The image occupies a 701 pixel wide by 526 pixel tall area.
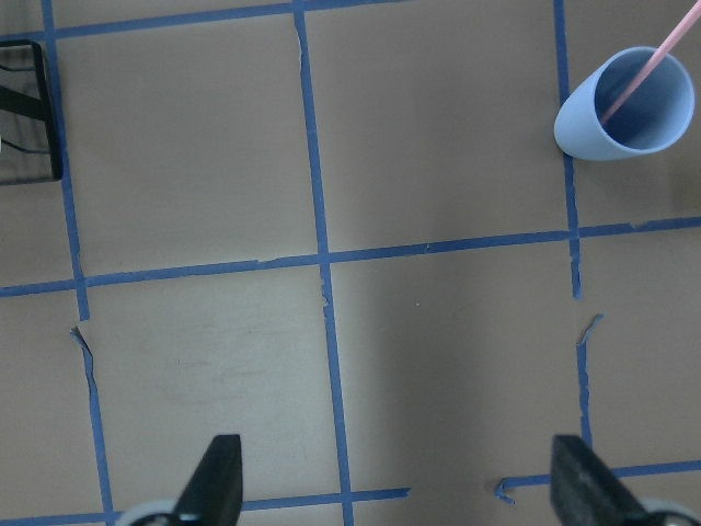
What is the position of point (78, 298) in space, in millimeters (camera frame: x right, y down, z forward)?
(-278, 35, 506)

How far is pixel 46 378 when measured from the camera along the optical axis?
1.686ft

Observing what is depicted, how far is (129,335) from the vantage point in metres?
0.51

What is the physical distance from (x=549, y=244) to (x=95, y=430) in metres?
0.49

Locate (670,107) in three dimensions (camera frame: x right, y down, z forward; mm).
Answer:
(244, -121, 399)

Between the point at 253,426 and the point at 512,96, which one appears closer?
the point at 512,96

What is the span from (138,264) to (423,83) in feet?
1.07

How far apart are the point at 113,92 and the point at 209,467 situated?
468 mm

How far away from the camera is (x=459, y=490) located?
51.6 cm

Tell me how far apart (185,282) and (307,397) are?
6.51 inches

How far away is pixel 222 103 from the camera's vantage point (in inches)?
19.17

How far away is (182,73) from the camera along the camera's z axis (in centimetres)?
48.5

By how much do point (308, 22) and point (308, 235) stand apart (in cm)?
19.9

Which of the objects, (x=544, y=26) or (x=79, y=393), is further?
(x=79, y=393)

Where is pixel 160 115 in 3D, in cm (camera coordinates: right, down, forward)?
(-19.0, -14.1, 48.9)

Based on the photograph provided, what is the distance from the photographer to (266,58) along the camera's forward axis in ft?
1.58

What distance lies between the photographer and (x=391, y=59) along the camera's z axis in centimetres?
48.1

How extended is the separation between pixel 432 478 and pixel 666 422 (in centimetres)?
23.9

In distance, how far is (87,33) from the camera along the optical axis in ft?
1.58

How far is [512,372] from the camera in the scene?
50.5 centimetres
